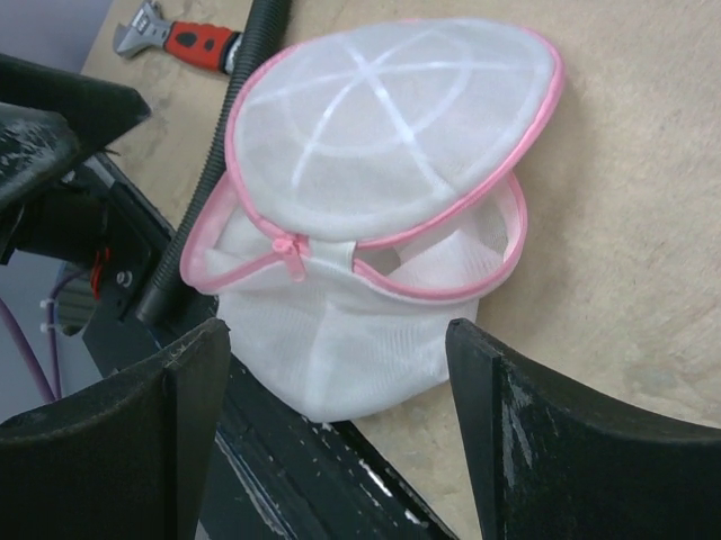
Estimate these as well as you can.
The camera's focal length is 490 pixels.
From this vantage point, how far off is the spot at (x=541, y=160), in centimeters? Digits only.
22.7
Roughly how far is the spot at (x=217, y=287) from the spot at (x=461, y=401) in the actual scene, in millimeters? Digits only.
155
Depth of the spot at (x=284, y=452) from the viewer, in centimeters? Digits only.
27.2
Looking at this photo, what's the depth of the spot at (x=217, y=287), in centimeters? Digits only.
24.8
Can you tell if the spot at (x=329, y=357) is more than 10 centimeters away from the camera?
Yep.
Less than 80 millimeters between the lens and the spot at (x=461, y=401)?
Nope.
